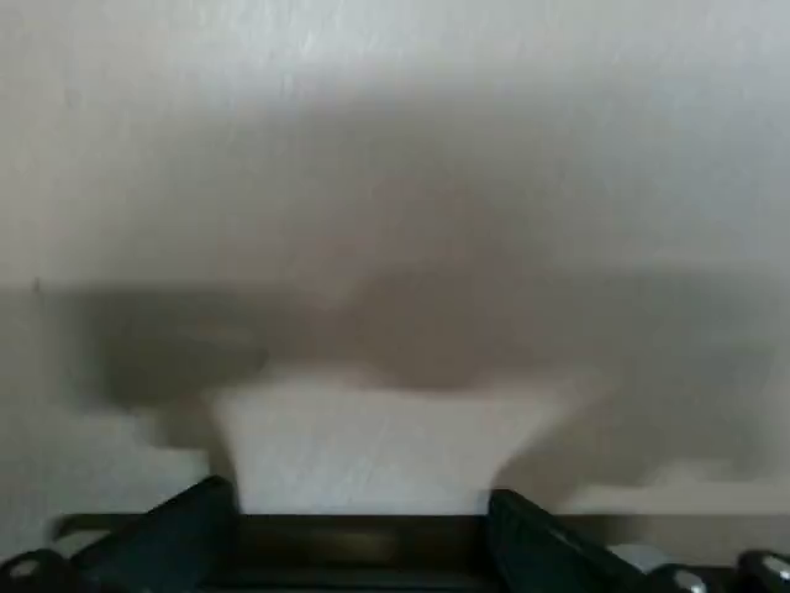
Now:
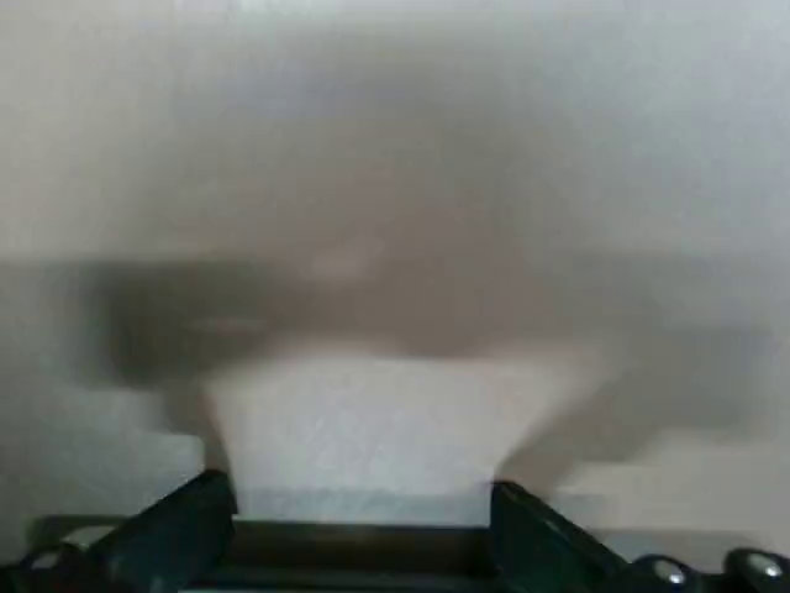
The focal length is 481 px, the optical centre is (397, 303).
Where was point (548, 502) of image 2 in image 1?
on the gripper
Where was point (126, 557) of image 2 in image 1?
on the gripper
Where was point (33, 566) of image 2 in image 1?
on the gripper
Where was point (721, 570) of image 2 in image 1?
on the gripper
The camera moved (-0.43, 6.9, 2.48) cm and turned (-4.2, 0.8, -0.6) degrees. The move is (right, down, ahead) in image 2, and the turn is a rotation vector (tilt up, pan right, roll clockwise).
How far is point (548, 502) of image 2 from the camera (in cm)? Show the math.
In image 1: it moves with the camera, so can't triangulate
Estimated depth ≈ 10.9 cm
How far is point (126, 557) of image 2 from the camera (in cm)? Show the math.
In image 1: it moves with the camera, so can't triangulate
Estimated depth ≈ 9.0 cm
